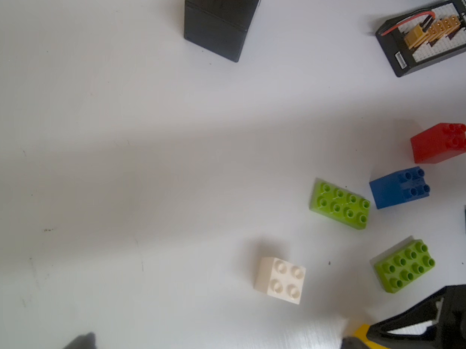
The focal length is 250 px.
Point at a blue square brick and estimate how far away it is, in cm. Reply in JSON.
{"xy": [403, 187], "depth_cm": 26.1}
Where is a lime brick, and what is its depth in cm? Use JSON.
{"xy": [343, 205], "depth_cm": 27.3}
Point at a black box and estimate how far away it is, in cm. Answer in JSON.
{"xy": [220, 6], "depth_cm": 25.0}
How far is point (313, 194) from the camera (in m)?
0.28
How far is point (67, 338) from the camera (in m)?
0.22
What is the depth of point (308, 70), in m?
0.31
